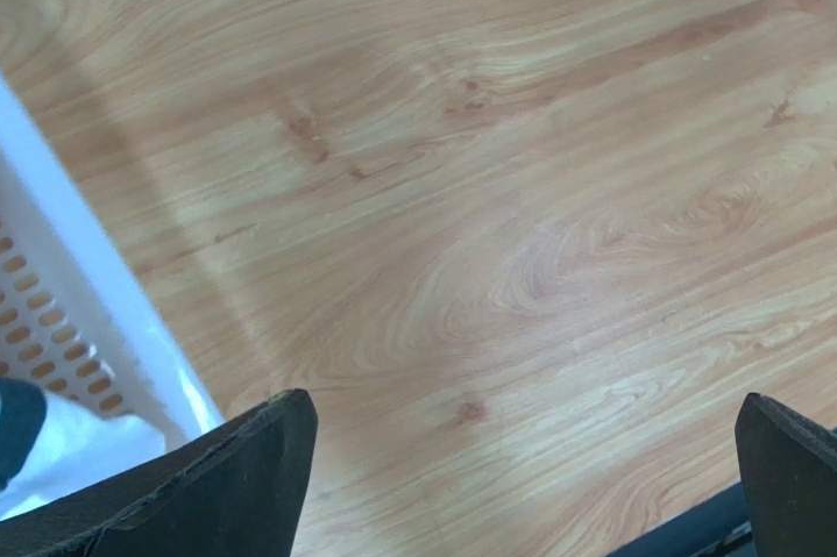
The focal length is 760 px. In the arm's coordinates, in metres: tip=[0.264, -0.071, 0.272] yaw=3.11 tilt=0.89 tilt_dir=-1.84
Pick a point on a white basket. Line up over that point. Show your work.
White basket: pixel (0, 242)
Spot straight below the gripper: (384, 342)
Gap right in the image ~ -0.176 m
Gap up in the image ~ 0.046 m
Image right, in the arm's axes = (cos(yaw), sin(yaw)) = (cos(3.11), sin(3.11)) = (-1.000, 0.032)
Image up, in the arm's axes = (-sin(yaw), cos(yaw)) = (-0.032, -1.000)
Move = gap right * image right + gap up * image up = -0.176 * (-1.000, 0.032) + 0.046 * (-0.032, -1.000) = (0.175, -0.052) m
New position = tip + move = (0.264, -0.071) + (0.175, -0.052) = (0.439, -0.123) m
Length of the move = sqrt(0.175**2 + (-0.052)**2) = 0.183 m
Lined up before the move (within 0.02 m)? 0.183 >= 0.02, so no
